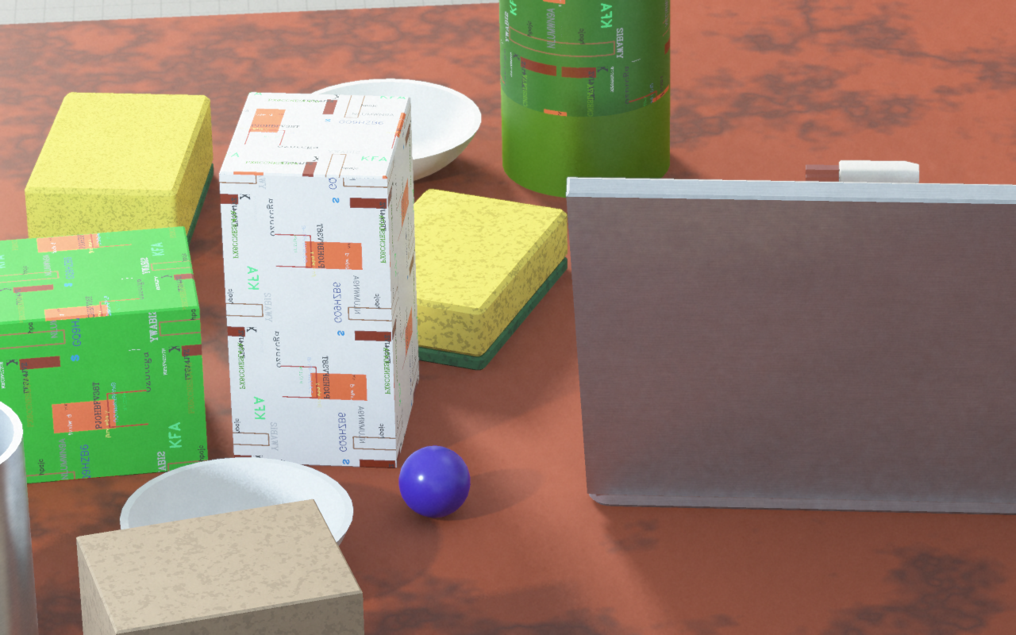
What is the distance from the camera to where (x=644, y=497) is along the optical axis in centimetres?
164.8

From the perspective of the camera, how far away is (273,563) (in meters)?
1.488

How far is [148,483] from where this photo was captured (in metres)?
1.622

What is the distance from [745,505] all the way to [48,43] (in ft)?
1.824

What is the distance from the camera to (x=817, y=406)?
1.584 m

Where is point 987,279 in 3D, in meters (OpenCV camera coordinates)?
(0.169, -0.013, 1.504)

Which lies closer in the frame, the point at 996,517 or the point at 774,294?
the point at 774,294

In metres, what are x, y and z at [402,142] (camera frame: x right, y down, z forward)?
(-0.041, -0.068, 1.665)

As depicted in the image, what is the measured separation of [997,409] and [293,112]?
0.305 metres

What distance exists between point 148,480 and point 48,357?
6.6 cm

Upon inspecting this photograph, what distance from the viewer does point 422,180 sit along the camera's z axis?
191.5 centimetres

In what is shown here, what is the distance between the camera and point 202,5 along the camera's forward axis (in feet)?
11.933

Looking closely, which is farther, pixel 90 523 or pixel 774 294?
pixel 90 523

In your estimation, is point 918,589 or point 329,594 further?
point 918,589

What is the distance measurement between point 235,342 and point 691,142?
0.353 meters

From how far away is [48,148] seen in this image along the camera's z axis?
1.860 meters

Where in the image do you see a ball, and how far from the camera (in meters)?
(434, 481), 1.631 meters

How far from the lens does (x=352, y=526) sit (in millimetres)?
1643
